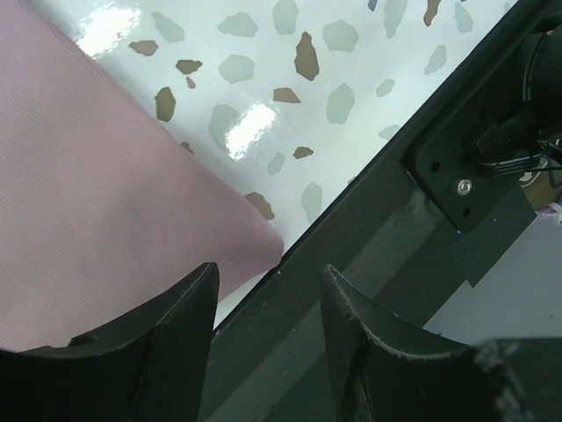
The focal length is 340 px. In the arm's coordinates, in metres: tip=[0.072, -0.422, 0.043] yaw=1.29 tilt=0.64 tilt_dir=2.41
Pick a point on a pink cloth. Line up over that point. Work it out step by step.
Pink cloth: pixel (111, 211)
Where the gripper would land: (251, 245)
Error right in the image ≈ -0.063 m
Error up in the image ≈ 0.023 m
Image right, in the arm's axes = (cos(yaw), sin(yaw)) = (cos(1.29), sin(1.29)) = (0.277, 0.961)
Image up, in the arm's axes = (-sin(yaw), cos(yaw)) = (-0.961, 0.277)
Move = error right × image right + error up × image up = -0.063 × (0.277, 0.961) + 0.023 × (-0.961, 0.277) = (-0.040, -0.054) m
Target = tip + move = (0.072, -0.422) + (-0.040, -0.054) = (0.032, -0.476) m
Distance to move = √((-0.040)² + (-0.054)²) = 0.067 m
Lined up already (within 0.02 m)? 0.067 ≥ 0.02, so no
